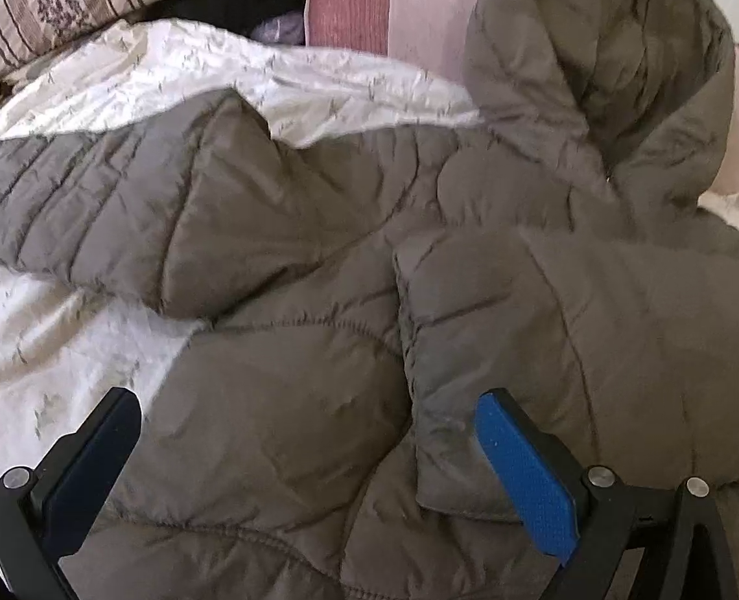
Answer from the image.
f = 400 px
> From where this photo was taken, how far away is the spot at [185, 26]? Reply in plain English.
Around 35.9 centimetres.
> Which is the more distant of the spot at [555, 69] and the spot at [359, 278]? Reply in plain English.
The spot at [555, 69], I'd say.
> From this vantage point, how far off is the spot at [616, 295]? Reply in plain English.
It's roughly 14.9 centimetres from the lens.
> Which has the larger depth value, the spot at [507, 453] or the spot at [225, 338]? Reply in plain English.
The spot at [225, 338] lies farther out.
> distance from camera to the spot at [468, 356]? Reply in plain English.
Approximately 13.7 centimetres.
